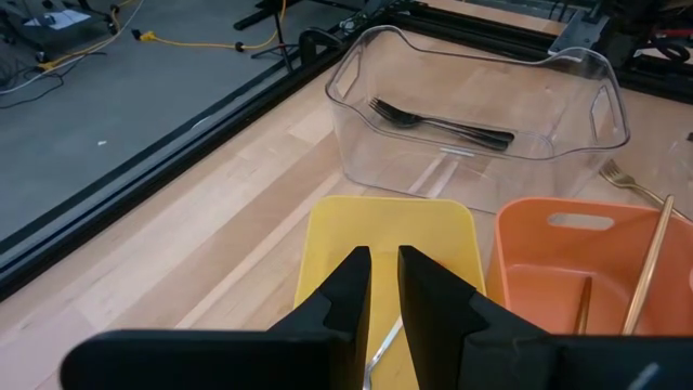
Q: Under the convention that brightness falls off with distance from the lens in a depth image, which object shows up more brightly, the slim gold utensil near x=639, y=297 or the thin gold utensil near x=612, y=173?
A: the slim gold utensil
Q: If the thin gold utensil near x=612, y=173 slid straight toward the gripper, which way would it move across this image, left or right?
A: left
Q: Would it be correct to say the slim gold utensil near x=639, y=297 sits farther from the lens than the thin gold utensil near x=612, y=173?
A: no
